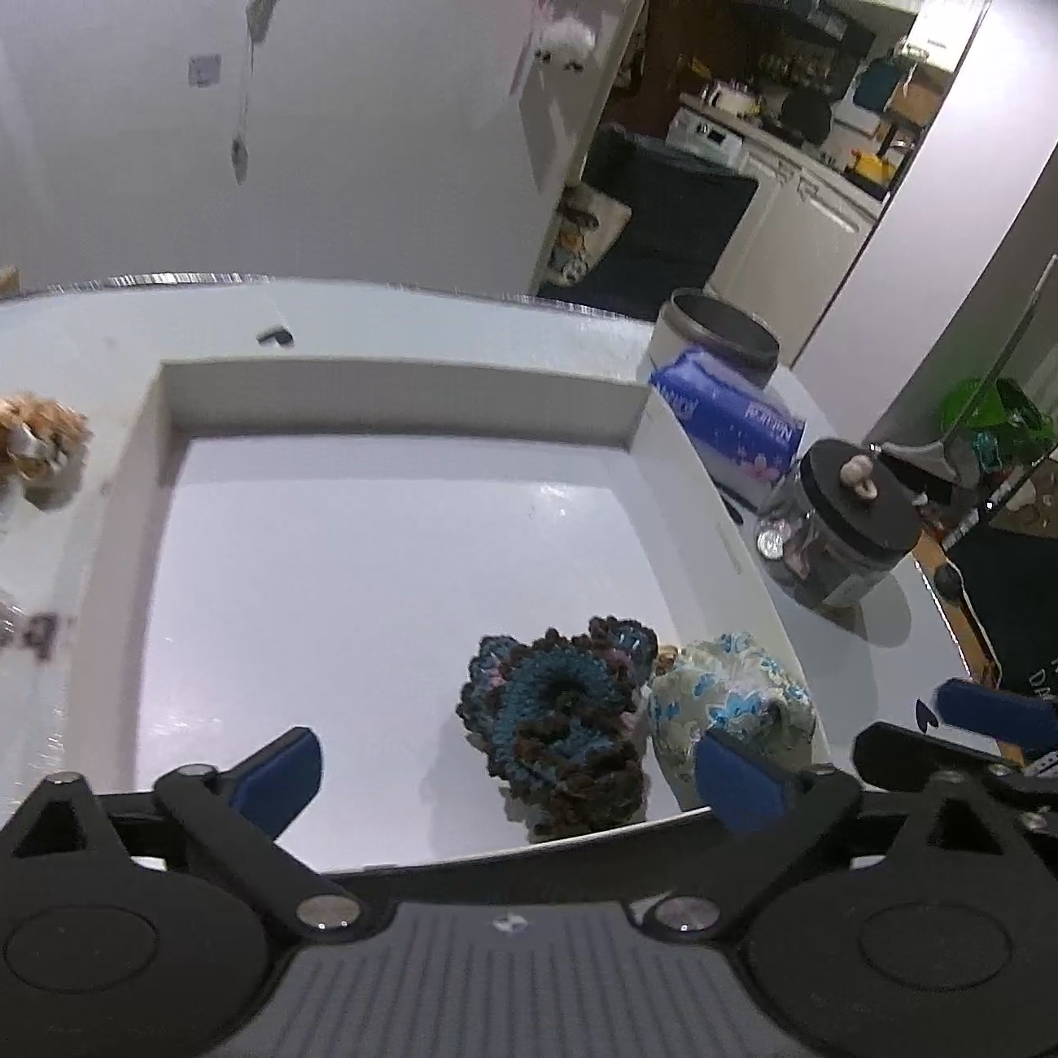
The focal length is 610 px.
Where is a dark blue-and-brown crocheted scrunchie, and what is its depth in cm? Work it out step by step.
Location: (559, 724)
Edge pixels: (548, 629), (585, 834)
Size in the image = sqrt((585 - 548)^2 + (834 - 629)^2) = 208 px
Physical size ≈ 8.3 cm
Distance from the camera = focal length * physical size / size in the image = 610 * 8.3 / 208 = 24.3 cm
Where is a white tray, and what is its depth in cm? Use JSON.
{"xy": [380, 391], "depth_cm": 35.0}
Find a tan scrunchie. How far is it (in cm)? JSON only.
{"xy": [22, 431], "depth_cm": 25.7}
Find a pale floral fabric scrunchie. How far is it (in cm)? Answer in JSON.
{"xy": [730, 704], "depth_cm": 23.4}
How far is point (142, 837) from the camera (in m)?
0.081
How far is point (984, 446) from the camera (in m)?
1.255
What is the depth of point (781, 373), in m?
0.583
